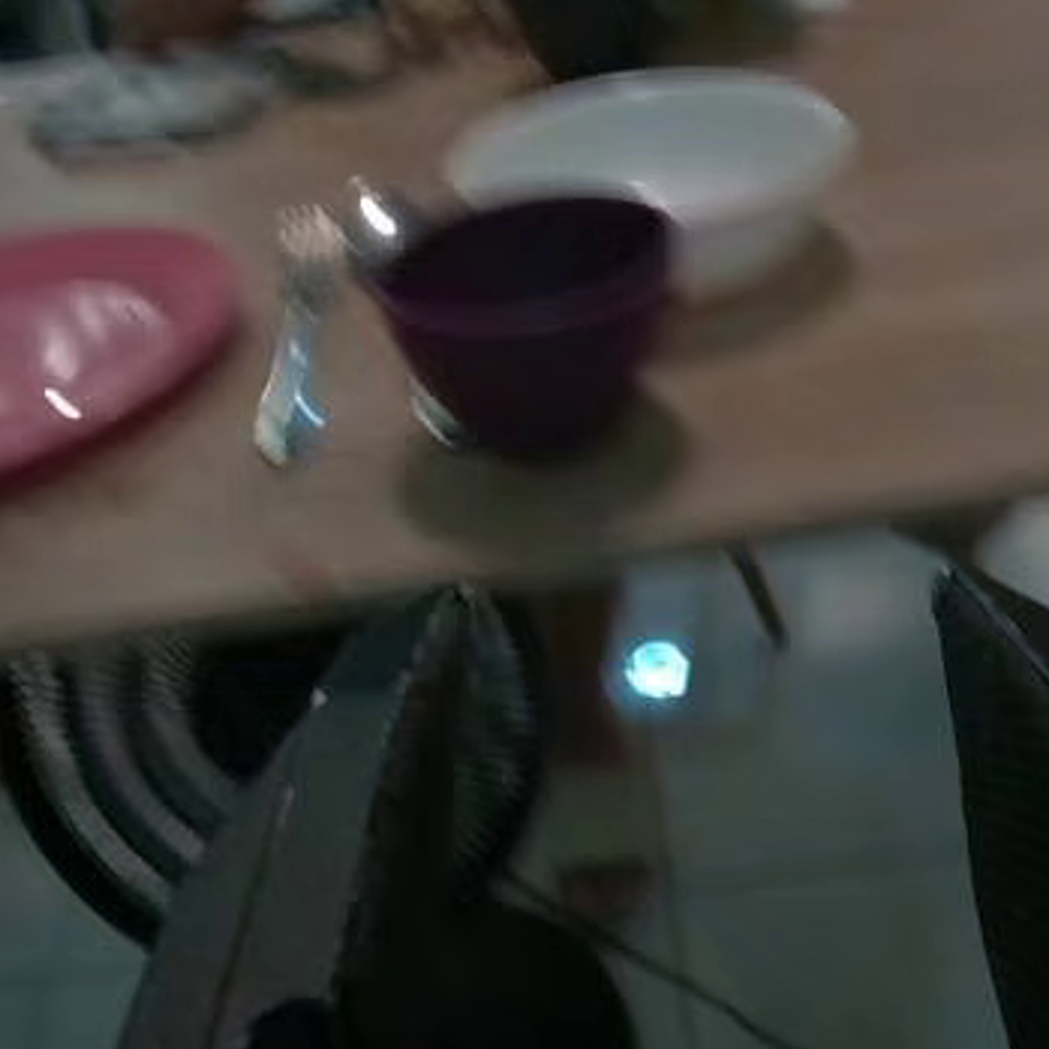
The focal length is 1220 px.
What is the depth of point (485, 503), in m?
0.39
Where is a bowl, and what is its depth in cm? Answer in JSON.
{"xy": [515, 275], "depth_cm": 42.3}
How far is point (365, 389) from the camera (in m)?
0.45
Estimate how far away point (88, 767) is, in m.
0.66
